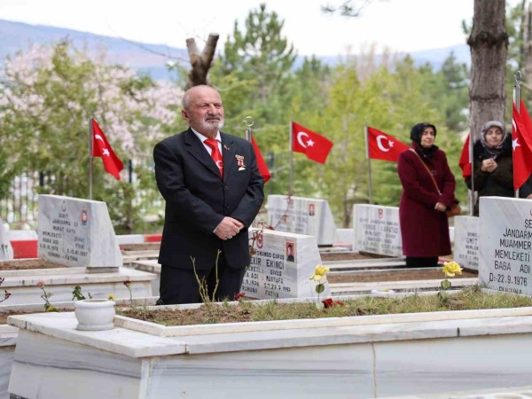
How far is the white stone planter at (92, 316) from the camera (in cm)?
644.5
